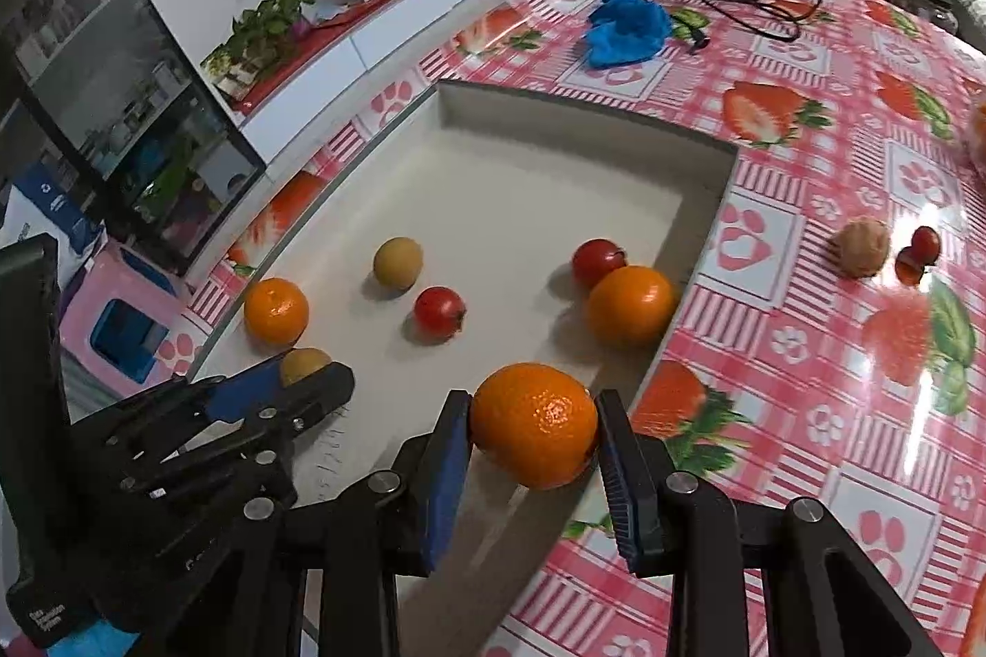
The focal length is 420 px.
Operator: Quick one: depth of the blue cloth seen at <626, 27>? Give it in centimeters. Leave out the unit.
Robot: 31.3
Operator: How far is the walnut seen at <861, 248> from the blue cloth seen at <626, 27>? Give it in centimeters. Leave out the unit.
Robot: 26.9
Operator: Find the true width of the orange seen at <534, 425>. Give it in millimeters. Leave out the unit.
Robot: 35
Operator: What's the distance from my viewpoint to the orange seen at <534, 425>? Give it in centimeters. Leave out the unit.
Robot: 9.9
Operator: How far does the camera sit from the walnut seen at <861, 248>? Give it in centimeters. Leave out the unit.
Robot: 16.5
